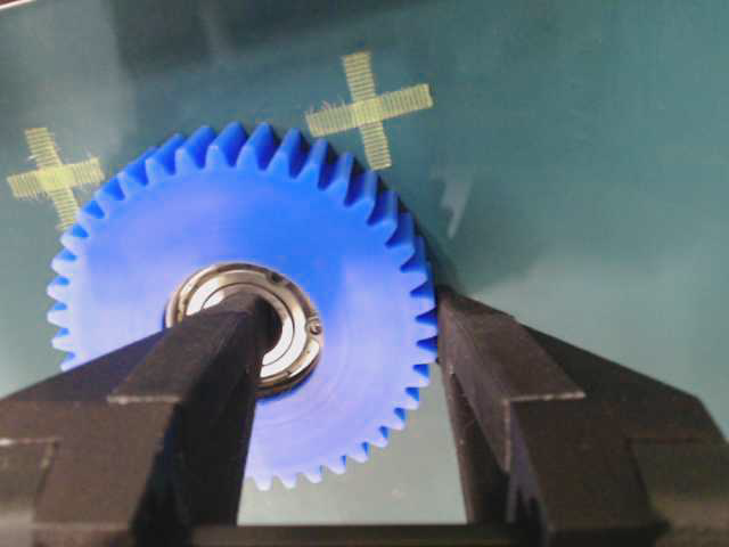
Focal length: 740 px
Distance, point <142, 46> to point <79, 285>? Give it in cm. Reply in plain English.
Taking depth into account, point <142, 46> and point <79, 285> are 5.1 centimetres apart.

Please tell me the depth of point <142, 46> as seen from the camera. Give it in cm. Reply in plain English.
The distance between the lens and point <142, 46> is 15.2 centimetres.

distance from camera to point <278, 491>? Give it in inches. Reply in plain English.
The distance between the lens and point <278, 491> is 7.9 inches.

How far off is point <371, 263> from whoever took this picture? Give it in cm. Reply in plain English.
In camera coordinates, point <371, 263> has a depth of 14.9 centimetres.

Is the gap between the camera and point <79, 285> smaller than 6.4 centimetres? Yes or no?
no

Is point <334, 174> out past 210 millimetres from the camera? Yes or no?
no

